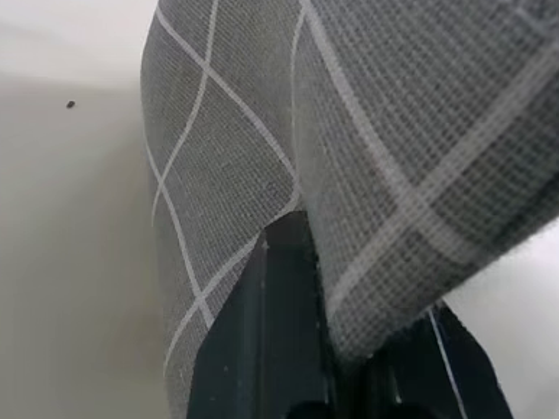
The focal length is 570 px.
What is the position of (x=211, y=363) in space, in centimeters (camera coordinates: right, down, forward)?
(-0.7, 1.6, 6.1)

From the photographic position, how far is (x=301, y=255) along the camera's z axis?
0.070 m

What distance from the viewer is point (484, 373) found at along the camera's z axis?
61 mm

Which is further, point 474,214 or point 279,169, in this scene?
point 279,169

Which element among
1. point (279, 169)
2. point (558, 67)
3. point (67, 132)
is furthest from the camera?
point (67, 132)

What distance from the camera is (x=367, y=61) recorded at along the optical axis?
68 mm

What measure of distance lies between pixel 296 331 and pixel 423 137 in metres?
0.024

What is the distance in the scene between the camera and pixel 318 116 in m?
0.074

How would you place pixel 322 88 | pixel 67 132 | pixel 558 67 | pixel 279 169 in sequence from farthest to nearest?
pixel 67 132 → pixel 279 169 → pixel 322 88 → pixel 558 67

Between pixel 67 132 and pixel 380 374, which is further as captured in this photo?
pixel 67 132

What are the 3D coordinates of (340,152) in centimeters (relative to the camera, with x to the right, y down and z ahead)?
(0.7, -0.7, 6.8)

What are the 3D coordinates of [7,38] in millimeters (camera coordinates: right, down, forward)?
(-102, -64, 210)

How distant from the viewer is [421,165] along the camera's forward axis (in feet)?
0.195

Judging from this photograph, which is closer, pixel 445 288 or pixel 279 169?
pixel 445 288

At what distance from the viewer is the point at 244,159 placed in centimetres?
11.4

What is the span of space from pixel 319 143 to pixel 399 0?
20 mm

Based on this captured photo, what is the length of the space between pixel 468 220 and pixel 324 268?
0.018 meters

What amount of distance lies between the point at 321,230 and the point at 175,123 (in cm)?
8.3

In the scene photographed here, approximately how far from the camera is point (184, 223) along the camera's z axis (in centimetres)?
13.1

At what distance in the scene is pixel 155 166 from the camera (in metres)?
0.159

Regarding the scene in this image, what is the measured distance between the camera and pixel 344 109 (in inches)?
2.74

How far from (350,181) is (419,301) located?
0.051 ft

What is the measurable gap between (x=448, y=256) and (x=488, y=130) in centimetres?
1.3
